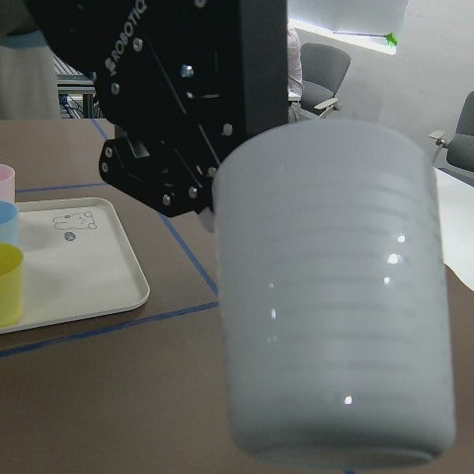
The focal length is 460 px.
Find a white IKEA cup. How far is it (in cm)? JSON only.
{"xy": [332, 271], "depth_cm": 11.5}
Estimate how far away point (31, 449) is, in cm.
41.5
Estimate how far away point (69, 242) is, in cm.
70.7
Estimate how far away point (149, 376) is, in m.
0.506
